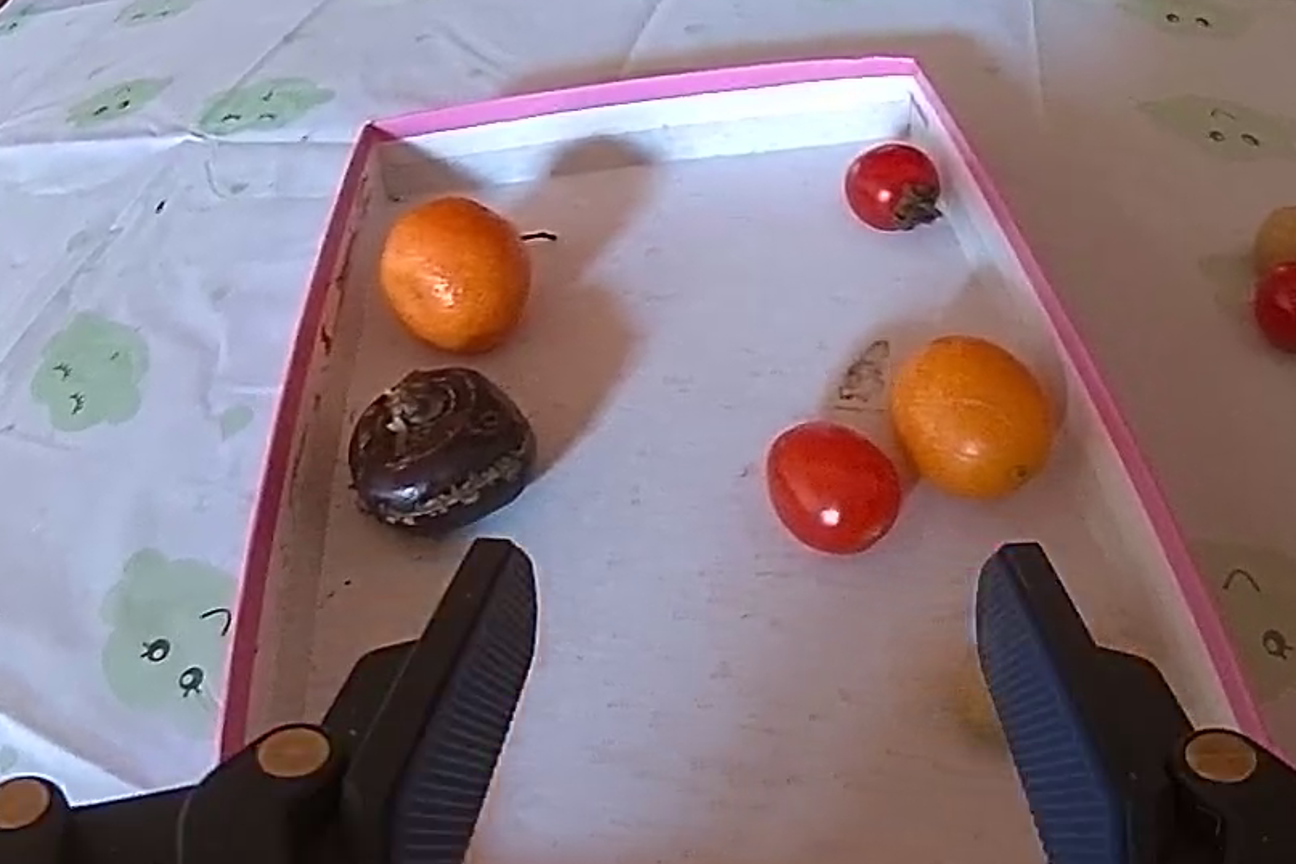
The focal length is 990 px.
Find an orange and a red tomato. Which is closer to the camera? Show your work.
Orange: pixel (452, 270), depth ~ 24.4 cm
Red tomato: pixel (835, 487), depth ~ 20.4 cm
Comparison: 20.4 < 24.4
Closer to the camera: red tomato
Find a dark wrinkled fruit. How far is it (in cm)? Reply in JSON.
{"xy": [442, 452], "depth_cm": 20.9}
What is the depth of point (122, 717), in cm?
18.4
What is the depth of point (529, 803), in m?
0.173
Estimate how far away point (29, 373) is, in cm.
27.5
